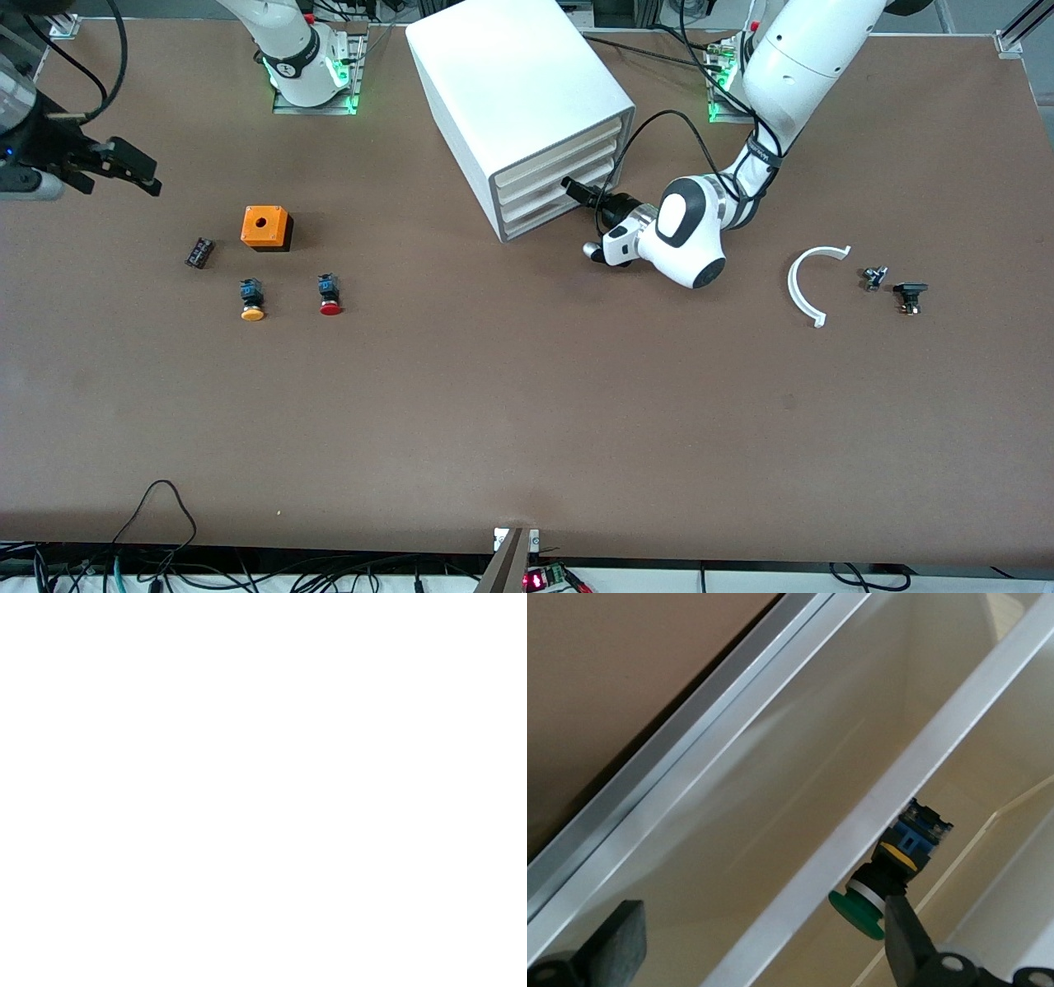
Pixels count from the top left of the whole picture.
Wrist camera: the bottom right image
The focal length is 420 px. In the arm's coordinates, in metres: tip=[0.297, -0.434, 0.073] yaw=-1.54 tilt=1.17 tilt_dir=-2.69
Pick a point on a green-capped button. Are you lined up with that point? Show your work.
Green-capped button: pixel (860, 909)
Going straight down, the gripper lands at: (685, 818)
Error right in the image: about 0.038 m
Error up in the image: about -0.069 m
Image right, in the arm's axes = (cos(yaw), sin(yaw)) = (cos(-1.54), sin(-1.54)) = (0.031, -1.000)
Image up, in the arm's axes = (-sin(yaw), cos(yaw)) = (1.000, 0.031)
Move = error right * image right + error up * image up = 0.038 * (0.031, -1.000) + (-0.069) * (1.000, 0.031) = (-0.068, -0.040) m
Goal = tip + move = (0.297, -0.434) + (-0.068, -0.040) = (0.229, -0.474) m
Length of the move = sqrt((-0.068)^2 + (-0.040)^2) = 0.079 m
Lined up (within 0.02 m)? 0.079 >= 0.02, so no
